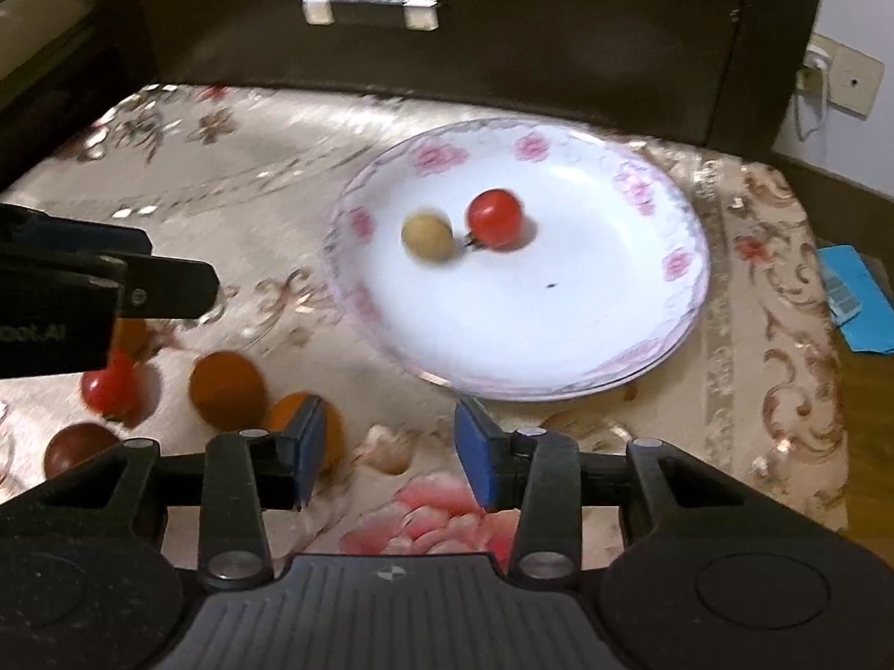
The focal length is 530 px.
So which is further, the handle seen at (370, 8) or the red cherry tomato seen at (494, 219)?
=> the handle
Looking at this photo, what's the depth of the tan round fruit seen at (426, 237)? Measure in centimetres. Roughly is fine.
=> 26 centimetres
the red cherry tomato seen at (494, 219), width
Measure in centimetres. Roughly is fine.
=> 3 centimetres
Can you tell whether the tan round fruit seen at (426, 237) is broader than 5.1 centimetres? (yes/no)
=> no
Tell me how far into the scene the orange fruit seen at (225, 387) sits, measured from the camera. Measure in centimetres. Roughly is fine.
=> 21 centimetres
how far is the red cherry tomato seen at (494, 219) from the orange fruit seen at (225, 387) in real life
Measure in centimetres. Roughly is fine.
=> 15 centimetres
